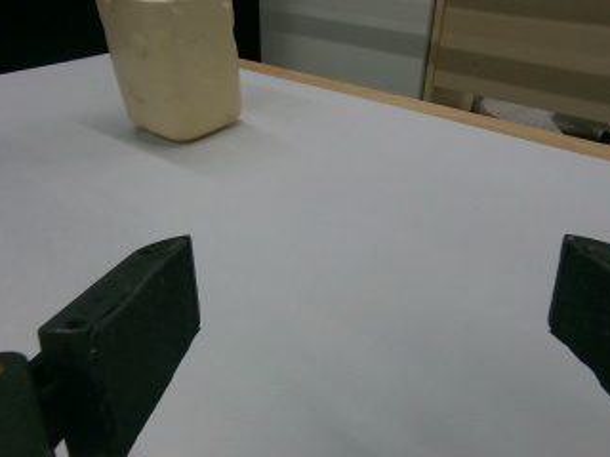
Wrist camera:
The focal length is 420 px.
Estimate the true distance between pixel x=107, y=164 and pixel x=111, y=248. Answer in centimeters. 11.1 cm.
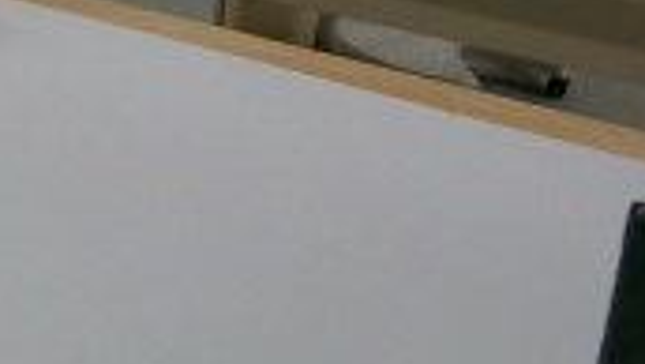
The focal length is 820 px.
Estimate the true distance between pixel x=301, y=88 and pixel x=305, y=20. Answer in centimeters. 160.1 cm.
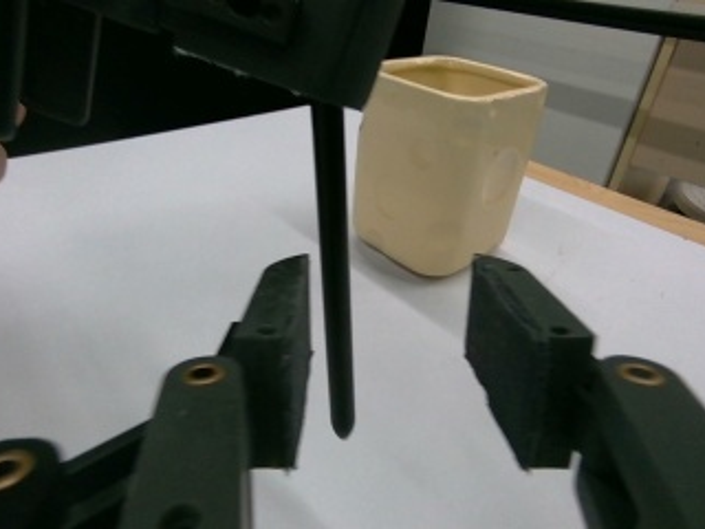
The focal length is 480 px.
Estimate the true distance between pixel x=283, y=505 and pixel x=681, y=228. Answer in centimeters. 41.5 cm.
